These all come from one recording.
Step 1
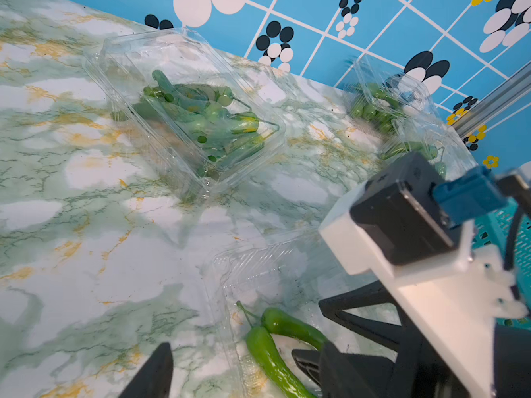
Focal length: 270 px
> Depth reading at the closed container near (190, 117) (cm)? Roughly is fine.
25 centimeters
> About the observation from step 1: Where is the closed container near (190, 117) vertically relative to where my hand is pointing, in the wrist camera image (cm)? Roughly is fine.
4 centimeters up
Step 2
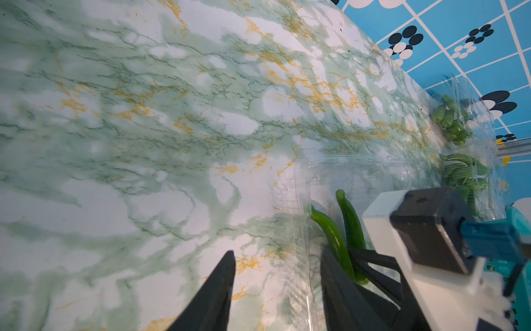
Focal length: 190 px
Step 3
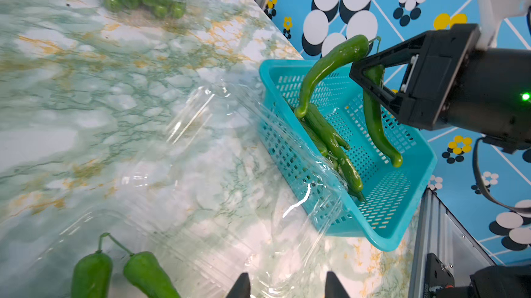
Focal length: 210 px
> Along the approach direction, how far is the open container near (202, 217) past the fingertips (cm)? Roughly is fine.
13 centimeters
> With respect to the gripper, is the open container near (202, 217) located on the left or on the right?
left
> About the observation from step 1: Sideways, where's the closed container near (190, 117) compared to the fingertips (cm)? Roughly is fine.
5 centimeters to the left
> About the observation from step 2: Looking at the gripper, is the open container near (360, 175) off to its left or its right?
right
